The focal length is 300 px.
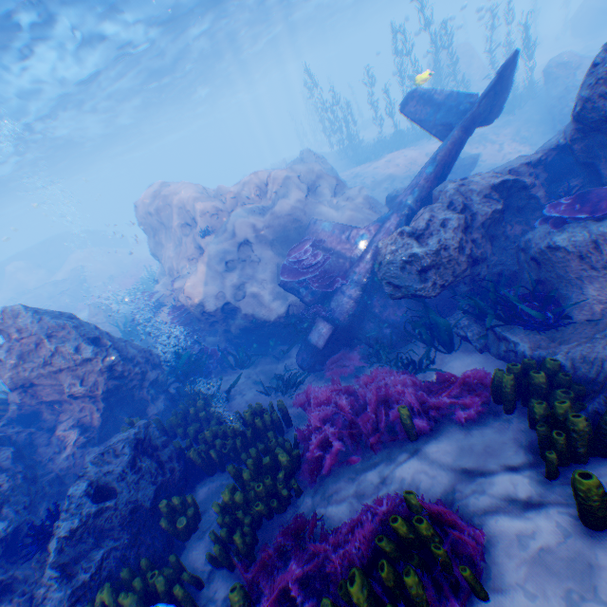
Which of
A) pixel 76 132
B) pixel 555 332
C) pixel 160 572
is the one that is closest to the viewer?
pixel 160 572

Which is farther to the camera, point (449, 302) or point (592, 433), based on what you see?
point (449, 302)

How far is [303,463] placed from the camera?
490 centimetres

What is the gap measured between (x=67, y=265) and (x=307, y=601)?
36.9m

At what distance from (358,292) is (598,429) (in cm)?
603

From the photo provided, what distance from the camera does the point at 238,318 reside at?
35.4ft

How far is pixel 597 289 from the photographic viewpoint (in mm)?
5055

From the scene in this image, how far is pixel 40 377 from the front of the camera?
704cm

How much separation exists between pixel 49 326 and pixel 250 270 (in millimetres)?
5778

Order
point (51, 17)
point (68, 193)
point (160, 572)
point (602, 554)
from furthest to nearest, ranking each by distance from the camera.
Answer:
point (68, 193) > point (51, 17) > point (160, 572) > point (602, 554)

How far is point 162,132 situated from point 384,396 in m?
59.5

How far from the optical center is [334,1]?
99.2ft

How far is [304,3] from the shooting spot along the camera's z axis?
26375 millimetres

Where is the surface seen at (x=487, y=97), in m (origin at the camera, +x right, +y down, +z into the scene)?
(5.23, -5.85, 8.61)

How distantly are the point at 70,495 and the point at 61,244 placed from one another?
44837 millimetres

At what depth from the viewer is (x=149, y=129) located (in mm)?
42875

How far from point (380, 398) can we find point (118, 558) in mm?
4431

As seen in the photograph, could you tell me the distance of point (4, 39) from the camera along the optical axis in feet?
40.2

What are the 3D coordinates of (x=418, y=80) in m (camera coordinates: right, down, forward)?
(4.50, -8.72, 11.85)

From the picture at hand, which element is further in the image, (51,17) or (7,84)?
(7,84)

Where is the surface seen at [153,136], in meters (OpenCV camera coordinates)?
(-24.38, -27.15, 49.22)

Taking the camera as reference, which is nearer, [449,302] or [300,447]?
[300,447]

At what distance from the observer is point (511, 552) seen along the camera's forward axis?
274cm
